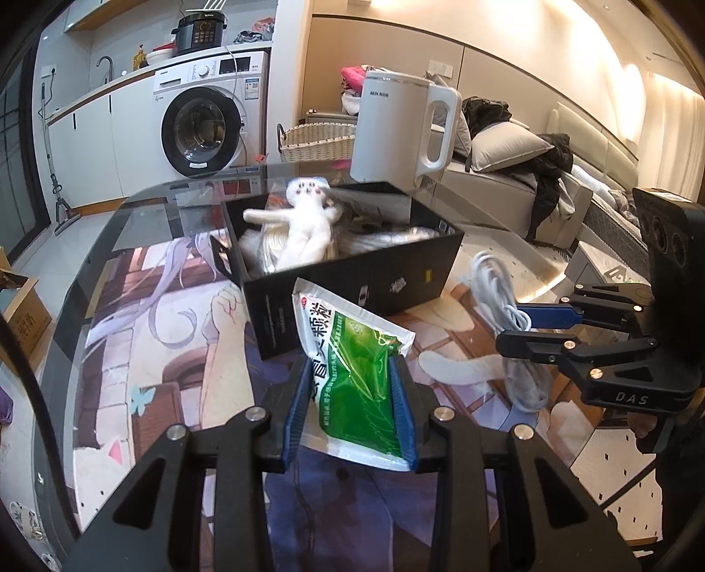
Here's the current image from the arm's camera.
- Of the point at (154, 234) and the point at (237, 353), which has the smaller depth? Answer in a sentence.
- Weighing the point at (154, 234) against the point at (237, 353) for camera distance, the nearer is the point at (237, 353).
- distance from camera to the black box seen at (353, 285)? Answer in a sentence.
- The estimated depth of the black box seen at (353, 285) from the camera is 7.1 inches.
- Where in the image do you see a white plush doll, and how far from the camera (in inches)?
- (306, 225), 7.2 inches
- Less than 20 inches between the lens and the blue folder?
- I can't spot any blue folder.
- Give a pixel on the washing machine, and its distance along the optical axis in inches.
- (206, 123), 43.0 inches
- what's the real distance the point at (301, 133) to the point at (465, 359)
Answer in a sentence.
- The direct distance between the point at (301, 133) and the point at (465, 359) works out to 51.3 inches.
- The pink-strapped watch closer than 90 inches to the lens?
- I can't find the pink-strapped watch in this picture.
